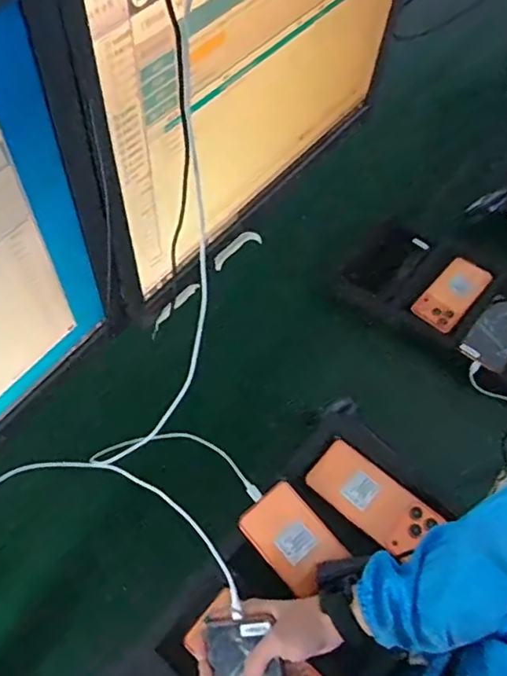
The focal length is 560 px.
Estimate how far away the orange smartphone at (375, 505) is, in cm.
69.3
